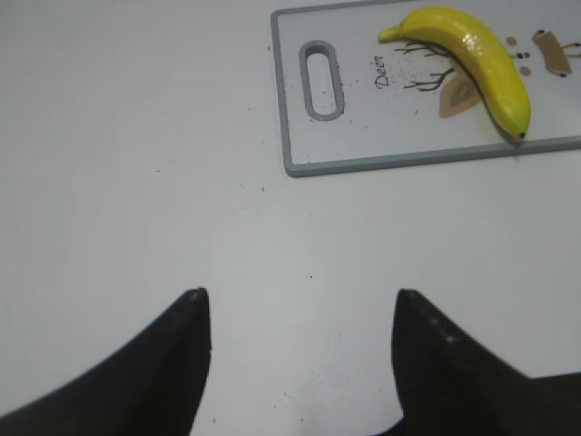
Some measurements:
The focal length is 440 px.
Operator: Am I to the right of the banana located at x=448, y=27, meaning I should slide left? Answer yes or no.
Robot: no
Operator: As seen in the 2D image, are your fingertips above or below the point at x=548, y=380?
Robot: above
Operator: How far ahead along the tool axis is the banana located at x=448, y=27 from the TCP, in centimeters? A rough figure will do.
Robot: 39 centimeters
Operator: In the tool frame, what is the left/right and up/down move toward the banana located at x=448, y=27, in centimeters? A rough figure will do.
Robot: 15 centimeters right, 8 centimeters up
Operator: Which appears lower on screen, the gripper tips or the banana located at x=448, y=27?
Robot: the gripper tips
